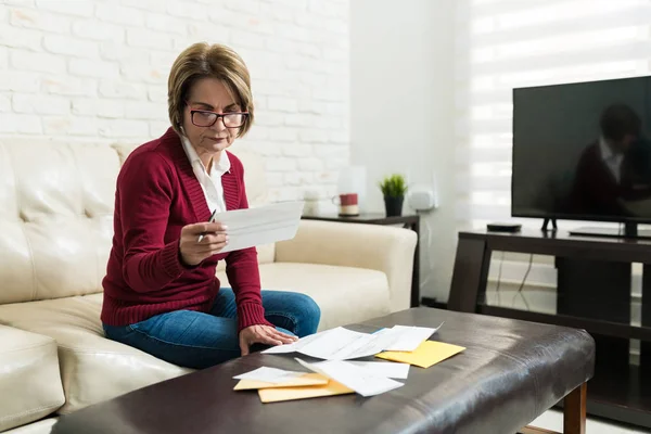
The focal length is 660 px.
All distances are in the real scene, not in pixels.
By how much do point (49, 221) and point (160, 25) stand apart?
1054 mm

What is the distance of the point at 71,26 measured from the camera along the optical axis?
93.3 inches

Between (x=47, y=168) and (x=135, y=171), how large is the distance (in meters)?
0.72

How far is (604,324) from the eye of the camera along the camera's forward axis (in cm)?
220

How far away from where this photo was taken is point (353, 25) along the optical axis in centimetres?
356

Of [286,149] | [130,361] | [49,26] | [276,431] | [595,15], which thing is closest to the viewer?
[276,431]

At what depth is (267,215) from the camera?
135cm

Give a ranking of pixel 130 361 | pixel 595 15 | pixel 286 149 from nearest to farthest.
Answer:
pixel 130 361, pixel 595 15, pixel 286 149

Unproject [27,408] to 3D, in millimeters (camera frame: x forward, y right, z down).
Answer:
(1263, -573, 369)

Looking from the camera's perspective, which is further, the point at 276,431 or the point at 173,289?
the point at 173,289

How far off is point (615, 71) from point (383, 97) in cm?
119

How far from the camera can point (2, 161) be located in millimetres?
1938

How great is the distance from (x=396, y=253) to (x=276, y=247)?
56 cm

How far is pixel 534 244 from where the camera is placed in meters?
2.36

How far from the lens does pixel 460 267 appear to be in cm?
254

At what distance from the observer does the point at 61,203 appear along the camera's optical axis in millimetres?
2029

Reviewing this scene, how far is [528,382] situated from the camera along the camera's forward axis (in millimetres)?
1280

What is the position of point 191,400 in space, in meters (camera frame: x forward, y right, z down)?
(1.05, -0.22, 0.30)

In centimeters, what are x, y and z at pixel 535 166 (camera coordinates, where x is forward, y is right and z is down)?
(256, 82, -20)

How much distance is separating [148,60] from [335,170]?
4.05 feet

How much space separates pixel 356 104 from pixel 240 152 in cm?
108

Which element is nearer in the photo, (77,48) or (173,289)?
(173,289)

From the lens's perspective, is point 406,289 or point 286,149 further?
point 286,149
